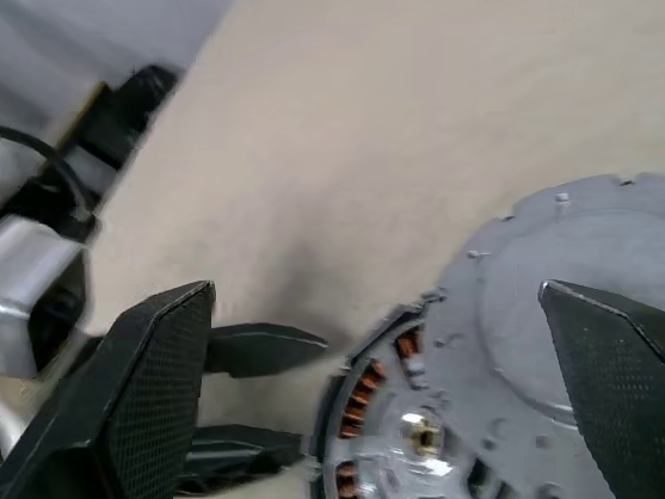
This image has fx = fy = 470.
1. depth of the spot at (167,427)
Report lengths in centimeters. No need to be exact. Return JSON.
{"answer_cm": 7}
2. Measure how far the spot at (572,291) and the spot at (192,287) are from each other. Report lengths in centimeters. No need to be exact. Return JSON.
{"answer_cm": 7}
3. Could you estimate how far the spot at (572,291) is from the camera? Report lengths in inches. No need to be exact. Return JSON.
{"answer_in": 4}
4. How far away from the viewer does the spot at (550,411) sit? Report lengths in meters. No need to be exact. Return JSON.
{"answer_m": 0.10}
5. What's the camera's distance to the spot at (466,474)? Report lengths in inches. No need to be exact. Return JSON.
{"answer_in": 5}
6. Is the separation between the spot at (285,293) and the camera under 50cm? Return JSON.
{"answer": true}
